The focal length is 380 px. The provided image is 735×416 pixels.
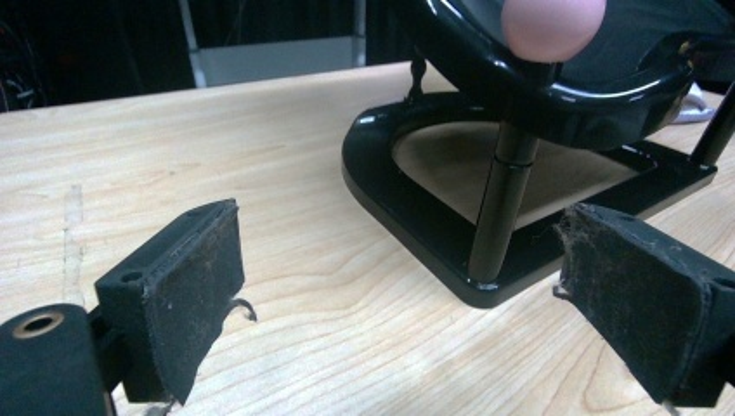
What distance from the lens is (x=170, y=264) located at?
2.68 inches

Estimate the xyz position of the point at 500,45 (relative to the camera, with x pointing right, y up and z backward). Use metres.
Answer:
(0.048, 0.059, -0.137)

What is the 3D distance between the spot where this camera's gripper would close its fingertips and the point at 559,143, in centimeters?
7.4

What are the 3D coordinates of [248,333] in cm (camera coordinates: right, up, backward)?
(-5.4, -5.7, -17.0)

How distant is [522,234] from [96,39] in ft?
5.495

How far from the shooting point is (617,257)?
0.259 ft

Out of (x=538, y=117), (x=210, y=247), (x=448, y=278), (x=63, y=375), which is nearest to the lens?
(x=63, y=375)

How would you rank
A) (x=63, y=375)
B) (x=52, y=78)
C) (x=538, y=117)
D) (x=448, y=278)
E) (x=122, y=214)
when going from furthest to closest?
1. (x=52, y=78)
2. (x=122, y=214)
3. (x=448, y=278)
4. (x=538, y=117)
5. (x=63, y=375)

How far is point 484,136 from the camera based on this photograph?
1.192ft

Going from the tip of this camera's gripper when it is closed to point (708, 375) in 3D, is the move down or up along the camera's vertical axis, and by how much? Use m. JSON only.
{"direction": "down", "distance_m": 0.021}

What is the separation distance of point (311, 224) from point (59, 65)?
73.98 inches

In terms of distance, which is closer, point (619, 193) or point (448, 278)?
point (448, 278)

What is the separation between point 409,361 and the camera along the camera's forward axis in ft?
0.529

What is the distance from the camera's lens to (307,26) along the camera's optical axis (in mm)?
1906

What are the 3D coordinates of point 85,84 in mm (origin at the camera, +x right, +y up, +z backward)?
(-1138, 503, -1506)

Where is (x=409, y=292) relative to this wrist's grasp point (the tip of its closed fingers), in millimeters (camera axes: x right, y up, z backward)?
(12, -36, -81)

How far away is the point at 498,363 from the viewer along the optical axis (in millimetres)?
162

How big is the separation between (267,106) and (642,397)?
38.7 centimetres

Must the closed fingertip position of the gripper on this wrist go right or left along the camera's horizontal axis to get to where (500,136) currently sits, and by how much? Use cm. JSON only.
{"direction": "right", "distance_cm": 4.3}

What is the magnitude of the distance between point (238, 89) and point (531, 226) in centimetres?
37.4

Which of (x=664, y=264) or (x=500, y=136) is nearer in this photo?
(x=664, y=264)

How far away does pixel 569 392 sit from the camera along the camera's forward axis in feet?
0.498

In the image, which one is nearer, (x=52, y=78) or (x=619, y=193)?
(x=619, y=193)

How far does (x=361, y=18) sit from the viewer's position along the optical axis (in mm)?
1736

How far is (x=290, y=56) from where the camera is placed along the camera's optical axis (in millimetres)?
1725

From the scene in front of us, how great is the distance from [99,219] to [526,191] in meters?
0.290

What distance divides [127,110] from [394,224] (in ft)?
1.077
